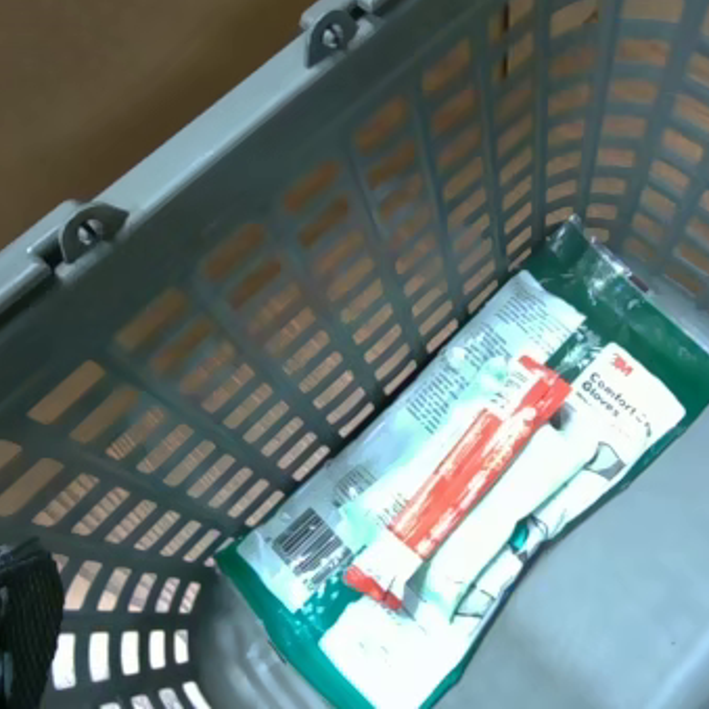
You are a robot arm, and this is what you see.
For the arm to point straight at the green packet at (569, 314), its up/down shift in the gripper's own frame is 98 millimeters down.
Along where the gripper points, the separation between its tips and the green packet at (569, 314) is 303 millimeters.
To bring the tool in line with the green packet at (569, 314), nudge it right.
